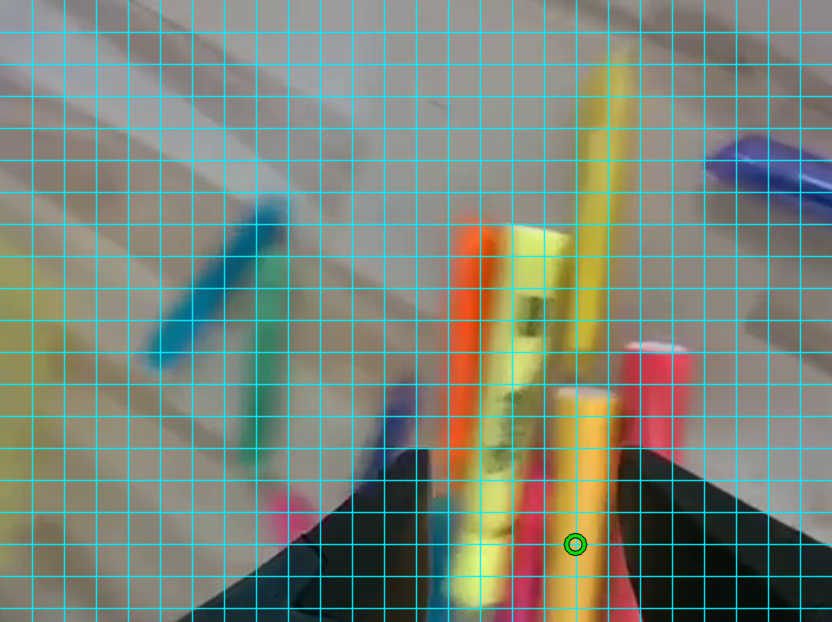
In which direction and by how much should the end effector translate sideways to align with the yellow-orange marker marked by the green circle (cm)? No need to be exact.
right by 2 cm
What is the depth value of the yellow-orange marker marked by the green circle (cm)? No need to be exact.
20 cm
